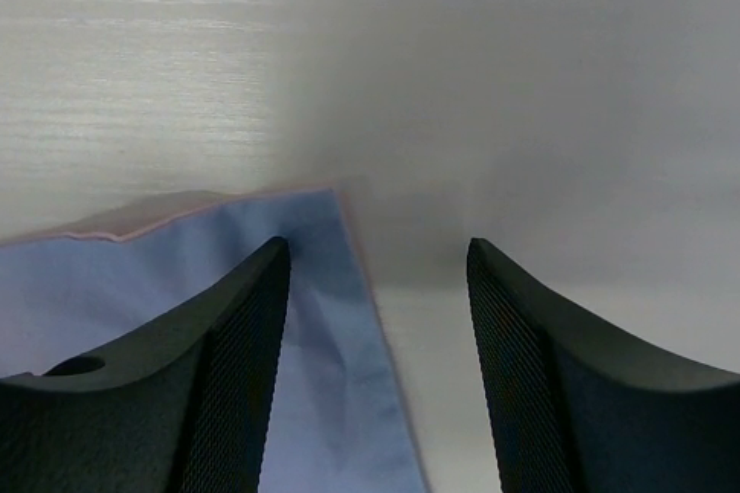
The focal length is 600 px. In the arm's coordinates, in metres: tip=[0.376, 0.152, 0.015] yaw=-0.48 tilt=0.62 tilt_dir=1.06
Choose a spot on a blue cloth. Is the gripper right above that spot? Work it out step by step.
Blue cloth: at (16, 309)
Going straight down, the gripper lands at: (375, 255)
Error right in the image ≈ -0.093 m
Error up in the image ≈ -0.016 m
Image right, in the arm's axes = (cos(yaw), sin(yaw)) = (cos(-0.48), sin(-0.48)) = (0.887, -0.462)
Image up, in the arm's axes = (-sin(yaw), cos(yaw)) = (0.462, 0.887)
Move = error right · image right + error up · image up = -0.093 · (0.887, -0.462) + (-0.016) · (0.462, 0.887) = (-0.090, 0.029) m
Goal = tip + move = (0.376, 0.152) + (-0.090, 0.029) = (0.286, 0.181) m
Length of the move = √((-0.090)² + 0.029²) = 0.095 m
Lined up (within 0.02 m)? 0.095 ≥ 0.02, so no
